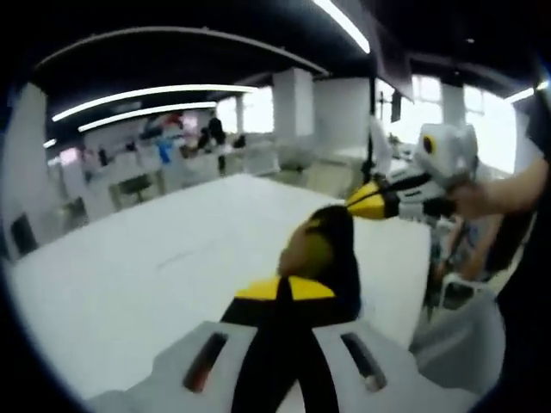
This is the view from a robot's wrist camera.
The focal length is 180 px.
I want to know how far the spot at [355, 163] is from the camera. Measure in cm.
209.8 centimeters
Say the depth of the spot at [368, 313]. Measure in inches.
11.1 inches
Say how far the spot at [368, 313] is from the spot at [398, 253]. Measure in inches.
9.3 inches
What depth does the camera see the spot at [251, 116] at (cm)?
549.0 centimeters
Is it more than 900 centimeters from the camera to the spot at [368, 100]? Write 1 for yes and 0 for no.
0
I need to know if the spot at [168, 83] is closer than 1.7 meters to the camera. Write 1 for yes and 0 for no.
0
